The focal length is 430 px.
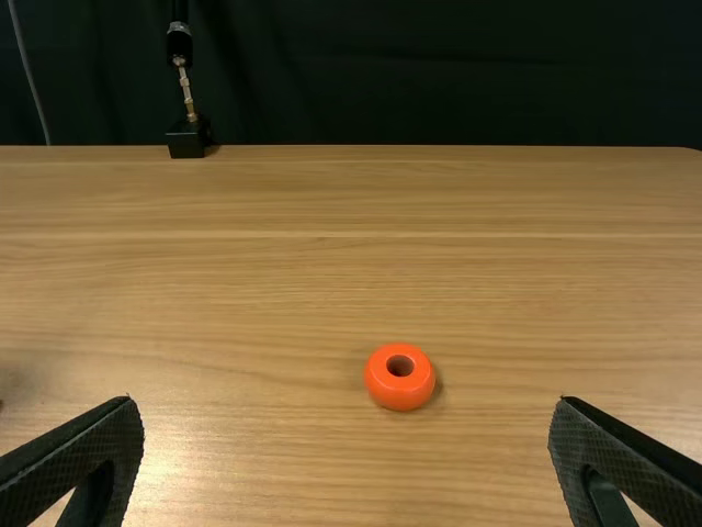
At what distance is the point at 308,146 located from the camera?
593mm

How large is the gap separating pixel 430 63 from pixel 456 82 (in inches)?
1.96

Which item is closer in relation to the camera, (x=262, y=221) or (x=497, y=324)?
(x=497, y=324)

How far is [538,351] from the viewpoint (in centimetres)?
29.4

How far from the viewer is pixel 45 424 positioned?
9.97 inches

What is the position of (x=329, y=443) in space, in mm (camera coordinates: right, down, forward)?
(-8, 101, 242)

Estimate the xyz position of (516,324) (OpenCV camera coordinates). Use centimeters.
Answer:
(12.8, 4.4, 31.6)

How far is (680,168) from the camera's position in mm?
528

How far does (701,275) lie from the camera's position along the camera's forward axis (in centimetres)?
36.0

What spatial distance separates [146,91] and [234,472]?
0.65m

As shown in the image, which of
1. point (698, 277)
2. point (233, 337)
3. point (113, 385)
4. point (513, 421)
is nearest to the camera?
point (513, 421)

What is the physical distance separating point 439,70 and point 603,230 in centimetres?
35.5

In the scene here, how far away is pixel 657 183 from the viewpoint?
0.49 metres

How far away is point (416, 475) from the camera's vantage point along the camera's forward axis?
8.90 inches

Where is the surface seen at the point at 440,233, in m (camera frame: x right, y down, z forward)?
(0.094, -0.031, 0.415)

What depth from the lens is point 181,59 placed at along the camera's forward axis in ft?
1.79

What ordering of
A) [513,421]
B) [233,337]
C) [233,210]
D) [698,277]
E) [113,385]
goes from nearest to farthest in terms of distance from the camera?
[513,421]
[113,385]
[233,337]
[698,277]
[233,210]

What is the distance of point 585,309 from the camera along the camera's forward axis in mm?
328

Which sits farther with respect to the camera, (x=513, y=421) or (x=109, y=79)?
(x=109, y=79)

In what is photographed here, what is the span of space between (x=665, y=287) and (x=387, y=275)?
229 mm

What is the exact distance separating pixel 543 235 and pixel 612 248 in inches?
2.40

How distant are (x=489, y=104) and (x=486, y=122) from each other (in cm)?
2.7
